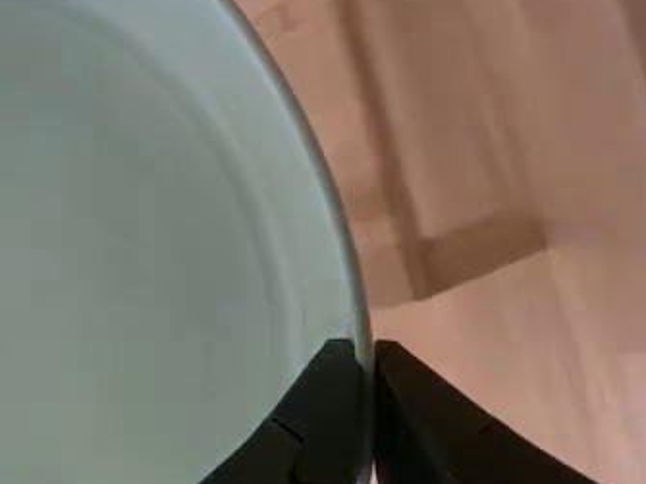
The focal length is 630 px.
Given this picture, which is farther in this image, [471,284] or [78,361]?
[471,284]

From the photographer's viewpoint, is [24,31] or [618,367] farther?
[618,367]

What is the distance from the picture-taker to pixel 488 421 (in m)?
0.075

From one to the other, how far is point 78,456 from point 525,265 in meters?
0.263

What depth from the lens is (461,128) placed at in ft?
1.166

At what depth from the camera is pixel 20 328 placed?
0.143 meters

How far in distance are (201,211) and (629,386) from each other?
0.278 meters

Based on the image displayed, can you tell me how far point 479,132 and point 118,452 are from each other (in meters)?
0.272

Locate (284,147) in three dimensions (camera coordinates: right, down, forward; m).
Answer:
(-0.006, -0.015, 0.102)

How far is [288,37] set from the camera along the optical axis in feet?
1.355

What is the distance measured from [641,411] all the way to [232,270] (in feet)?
0.907

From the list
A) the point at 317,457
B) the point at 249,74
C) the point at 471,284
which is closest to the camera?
the point at 317,457

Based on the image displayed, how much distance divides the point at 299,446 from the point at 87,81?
91 millimetres

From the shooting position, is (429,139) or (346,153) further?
(346,153)

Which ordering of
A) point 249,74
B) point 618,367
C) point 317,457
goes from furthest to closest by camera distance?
point 618,367, point 249,74, point 317,457

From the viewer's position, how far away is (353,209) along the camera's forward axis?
0.399m

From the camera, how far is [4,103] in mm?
132

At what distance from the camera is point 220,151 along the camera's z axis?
0.116 meters

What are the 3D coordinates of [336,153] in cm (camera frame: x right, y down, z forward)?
(0.8, -5.6, 40.2)

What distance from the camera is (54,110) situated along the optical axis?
0.129m

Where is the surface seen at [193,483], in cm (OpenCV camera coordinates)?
(-2.8, 5.2, 13.2)

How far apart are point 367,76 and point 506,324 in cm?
16.9

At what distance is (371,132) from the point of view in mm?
387
